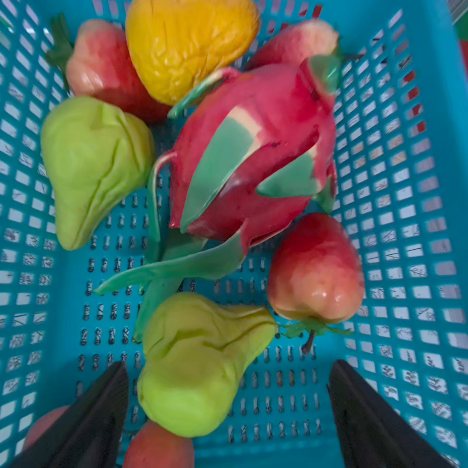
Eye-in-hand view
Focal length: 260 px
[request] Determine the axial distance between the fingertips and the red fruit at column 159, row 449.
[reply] It's 14 mm.
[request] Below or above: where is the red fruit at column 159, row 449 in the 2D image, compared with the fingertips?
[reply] In the 2D image, the red fruit at column 159, row 449 is below the fingertips.
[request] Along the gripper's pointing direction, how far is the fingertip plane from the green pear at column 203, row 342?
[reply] Approx. 34 mm.
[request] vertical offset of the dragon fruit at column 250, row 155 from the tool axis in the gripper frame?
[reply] The gripper's vertical error to the dragon fruit at column 250, row 155, expressed in its own frame, is 62 mm up.
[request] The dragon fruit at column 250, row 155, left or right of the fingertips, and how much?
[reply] Probably 11 mm right.
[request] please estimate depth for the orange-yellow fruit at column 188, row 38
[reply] About 156 mm from the camera.
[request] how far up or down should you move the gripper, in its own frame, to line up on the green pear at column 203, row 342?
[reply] The gripper's vertical error to the green pear at column 203, row 342, expressed in its own frame, is 22 mm down.
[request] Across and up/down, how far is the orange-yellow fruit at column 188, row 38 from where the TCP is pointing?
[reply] 22 mm left and 112 mm up, then it's aligned.
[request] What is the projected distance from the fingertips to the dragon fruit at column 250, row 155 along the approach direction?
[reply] Still 57 mm.
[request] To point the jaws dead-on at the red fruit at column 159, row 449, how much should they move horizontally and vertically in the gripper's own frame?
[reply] In gripper coordinates, pointing the fingers straight at the red fruit at column 159, row 449 calls for a shift of 36 mm left and 74 mm down.
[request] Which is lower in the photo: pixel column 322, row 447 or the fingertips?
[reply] In the photo, pixel column 322, row 447 appears lower than the fingertips.
